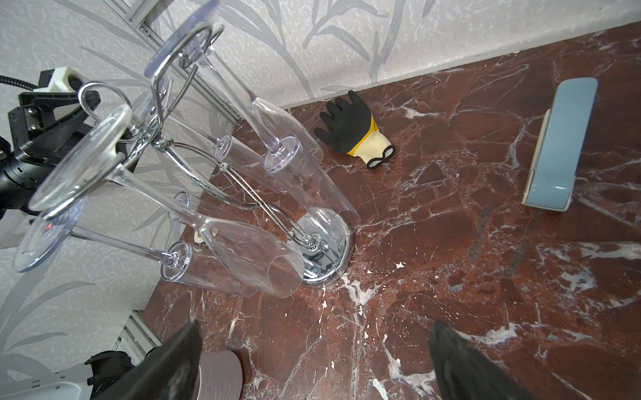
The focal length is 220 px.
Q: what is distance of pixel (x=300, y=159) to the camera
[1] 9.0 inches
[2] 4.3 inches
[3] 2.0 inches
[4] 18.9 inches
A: [1] 9.0 inches
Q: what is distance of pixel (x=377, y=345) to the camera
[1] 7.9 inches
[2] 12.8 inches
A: [2] 12.8 inches
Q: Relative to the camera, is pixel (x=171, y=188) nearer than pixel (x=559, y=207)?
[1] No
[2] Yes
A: [1] No
